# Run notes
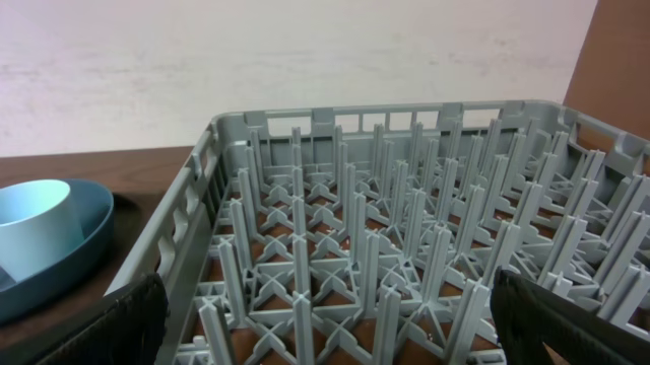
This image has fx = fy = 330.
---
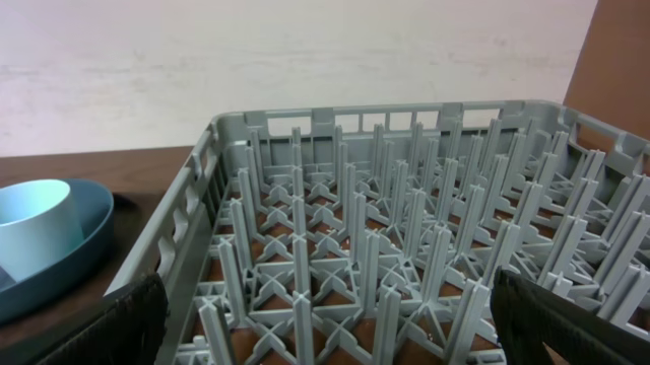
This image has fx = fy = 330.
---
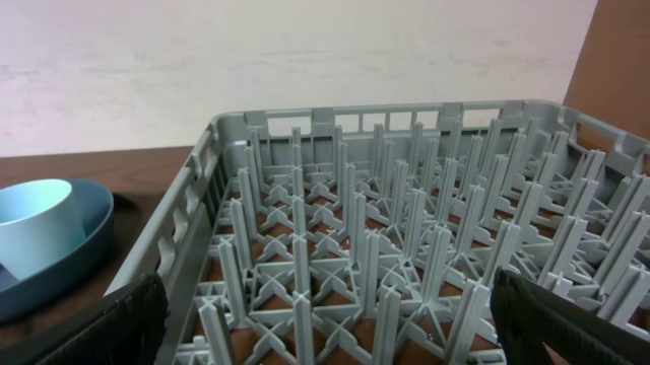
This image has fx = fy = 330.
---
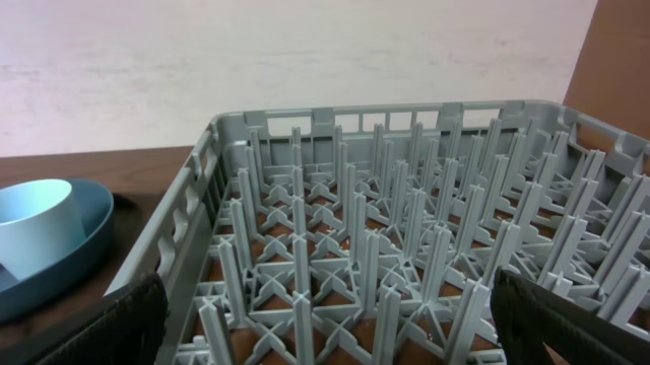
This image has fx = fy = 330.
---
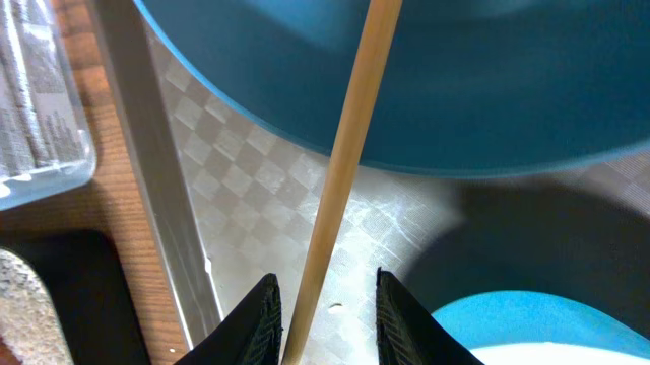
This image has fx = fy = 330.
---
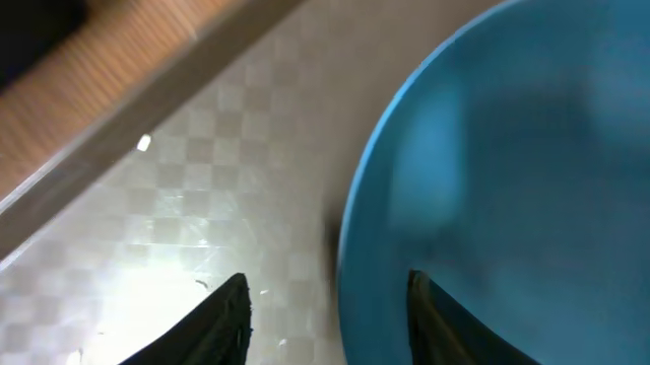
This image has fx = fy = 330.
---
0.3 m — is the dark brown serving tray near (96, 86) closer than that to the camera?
Yes.
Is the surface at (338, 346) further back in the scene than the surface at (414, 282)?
Yes.
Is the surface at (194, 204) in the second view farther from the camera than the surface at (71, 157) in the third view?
No.
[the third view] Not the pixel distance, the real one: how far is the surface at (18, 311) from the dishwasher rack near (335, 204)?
0.31 m.
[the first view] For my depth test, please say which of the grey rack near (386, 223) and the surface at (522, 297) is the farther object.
The grey rack near (386, 223).
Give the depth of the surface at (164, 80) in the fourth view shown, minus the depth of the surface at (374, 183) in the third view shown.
0.08 m.
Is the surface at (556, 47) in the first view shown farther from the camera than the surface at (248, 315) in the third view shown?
Yes.
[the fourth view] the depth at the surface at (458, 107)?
0.46 m.
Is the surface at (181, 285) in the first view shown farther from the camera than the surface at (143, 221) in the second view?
No.
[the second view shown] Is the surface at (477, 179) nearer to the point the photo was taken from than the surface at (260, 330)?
No.
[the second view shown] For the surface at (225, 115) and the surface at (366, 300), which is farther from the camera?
The surface at (225, 115).
